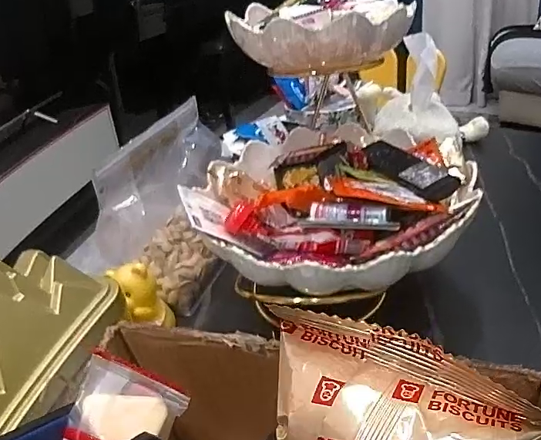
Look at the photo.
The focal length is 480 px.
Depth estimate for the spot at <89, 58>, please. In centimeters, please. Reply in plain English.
Measured from the camera, the spot at <89, 58> is 161.4 centimeters away.
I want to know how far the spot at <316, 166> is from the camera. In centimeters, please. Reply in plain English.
From where the picture was taken, the spot at <316, 166> is about 51.7 centimeters away.
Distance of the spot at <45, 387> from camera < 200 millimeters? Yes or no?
no
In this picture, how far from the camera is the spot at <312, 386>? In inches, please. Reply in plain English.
The range from the camera to the spot at <312, 386> is 3.7 inches.
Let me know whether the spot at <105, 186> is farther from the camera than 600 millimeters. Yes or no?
no
